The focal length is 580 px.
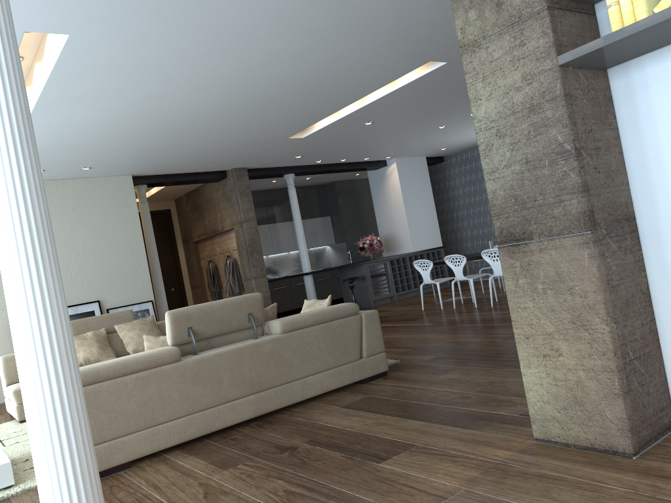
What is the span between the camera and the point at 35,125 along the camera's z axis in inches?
234

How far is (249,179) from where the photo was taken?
11060 millimetres

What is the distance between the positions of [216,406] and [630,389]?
8.94 feet

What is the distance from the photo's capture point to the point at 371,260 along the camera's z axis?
11773mm

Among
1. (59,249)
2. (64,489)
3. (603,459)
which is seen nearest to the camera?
(64,489)

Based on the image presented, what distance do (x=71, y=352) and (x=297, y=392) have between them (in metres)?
2.79

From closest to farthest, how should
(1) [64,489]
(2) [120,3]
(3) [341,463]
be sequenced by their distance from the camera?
(1) [64,489]
(3) [341,463]
(2) [120,3]

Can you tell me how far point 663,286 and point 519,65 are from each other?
1.23 m

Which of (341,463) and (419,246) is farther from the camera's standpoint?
(419,246)

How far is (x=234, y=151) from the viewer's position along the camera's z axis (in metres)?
8.89

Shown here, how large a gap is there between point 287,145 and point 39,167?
734 cm

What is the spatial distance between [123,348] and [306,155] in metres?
4.78

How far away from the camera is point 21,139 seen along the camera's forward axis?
1872mm

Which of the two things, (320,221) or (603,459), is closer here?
(603,459)

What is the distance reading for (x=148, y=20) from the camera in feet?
13.5

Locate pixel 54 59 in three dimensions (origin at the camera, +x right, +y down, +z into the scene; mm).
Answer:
(-2184, -1496, 4520)

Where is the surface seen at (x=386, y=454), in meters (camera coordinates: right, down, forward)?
(0.27, 1.10, 3.14)

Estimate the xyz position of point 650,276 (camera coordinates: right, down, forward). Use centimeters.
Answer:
(149, 12, 275)

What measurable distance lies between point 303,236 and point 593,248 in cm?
905

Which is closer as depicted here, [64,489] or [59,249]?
[64,489]

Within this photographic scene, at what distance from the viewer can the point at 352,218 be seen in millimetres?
14517

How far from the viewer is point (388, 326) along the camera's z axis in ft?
27.4

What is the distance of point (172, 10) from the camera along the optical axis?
404 cm
